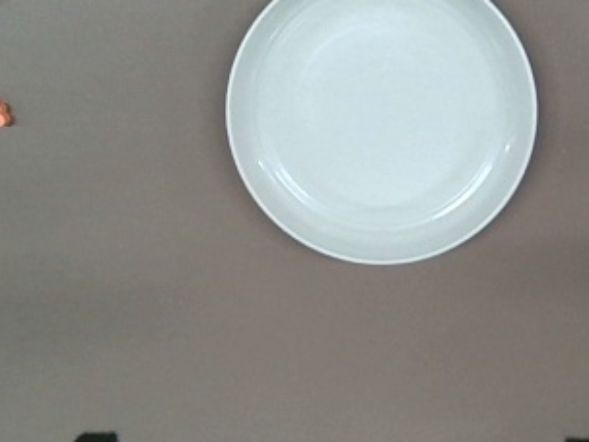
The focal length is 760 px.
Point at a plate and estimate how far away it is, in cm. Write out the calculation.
Location: (381, 108)
Edge pixels: (226, 110), (535, 110)
Size in pixels = 535 - 226 = 309 px
Actual size ~ 19.8 cm
Distance = focal length * actual size / size in pixels = 760 * 19.8 / 309 = 48.7 cm
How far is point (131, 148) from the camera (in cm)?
51.3
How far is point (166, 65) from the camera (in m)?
0.498
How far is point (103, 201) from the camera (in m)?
0.522
